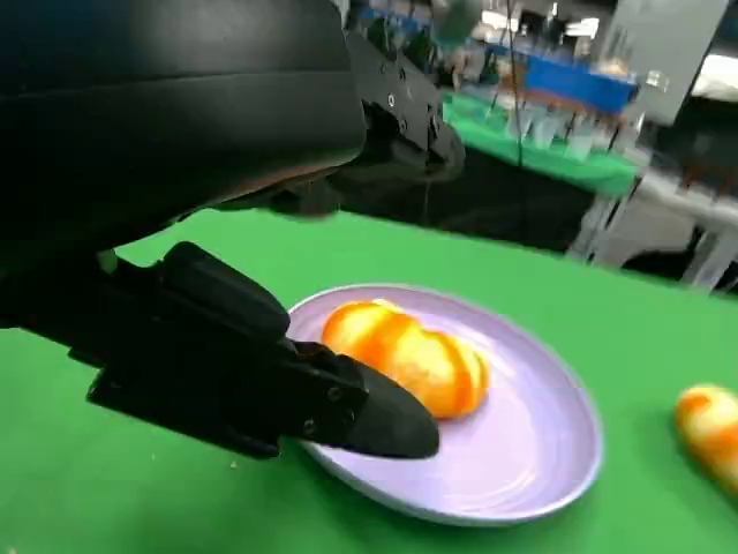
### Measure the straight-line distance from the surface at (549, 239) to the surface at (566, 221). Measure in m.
approximately 0.059 metres

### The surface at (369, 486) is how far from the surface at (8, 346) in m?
approximately 0.215 metres

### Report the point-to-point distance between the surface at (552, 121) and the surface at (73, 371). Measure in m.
approximately 1.062 metres

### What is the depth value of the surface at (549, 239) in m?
approximately 1.120 metres

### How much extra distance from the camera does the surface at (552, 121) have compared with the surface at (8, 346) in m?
approximately 0.789 metres

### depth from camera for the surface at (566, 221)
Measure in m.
approximately 1.099 metres

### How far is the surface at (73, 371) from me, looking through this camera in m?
approximately 0.243 metres

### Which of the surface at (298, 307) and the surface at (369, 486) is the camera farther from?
the surface at (298, 307)

